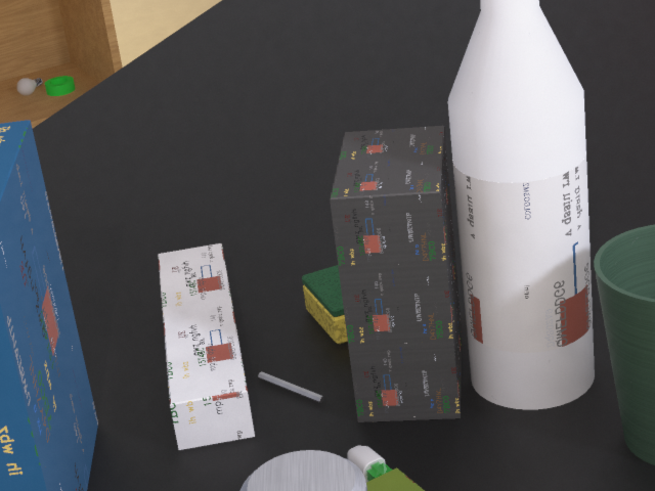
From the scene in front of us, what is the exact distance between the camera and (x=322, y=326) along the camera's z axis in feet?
3.121

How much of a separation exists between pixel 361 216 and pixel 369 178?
27mm

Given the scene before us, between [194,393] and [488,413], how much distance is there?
0.576ft

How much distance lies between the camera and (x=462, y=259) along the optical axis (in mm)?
832

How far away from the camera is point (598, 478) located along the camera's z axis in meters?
0.777

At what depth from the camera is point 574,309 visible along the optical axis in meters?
0.820

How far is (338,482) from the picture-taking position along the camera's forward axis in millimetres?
578

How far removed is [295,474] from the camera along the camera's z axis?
0.586 m

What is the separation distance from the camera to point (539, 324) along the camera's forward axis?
815 millimetres

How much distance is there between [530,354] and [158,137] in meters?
0.573

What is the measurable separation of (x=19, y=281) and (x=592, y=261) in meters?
0.444

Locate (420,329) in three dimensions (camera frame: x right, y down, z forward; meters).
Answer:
(0.054, 0.049, 0.815)

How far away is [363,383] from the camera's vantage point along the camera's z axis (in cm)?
83.6

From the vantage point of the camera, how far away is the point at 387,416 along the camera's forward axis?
84.6 centimetres

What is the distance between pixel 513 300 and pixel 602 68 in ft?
1.883

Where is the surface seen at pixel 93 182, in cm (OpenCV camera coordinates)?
(-20.3, -5.5, 122.3)

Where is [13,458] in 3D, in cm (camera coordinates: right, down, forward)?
(-15.7, 10.7, 70.7)
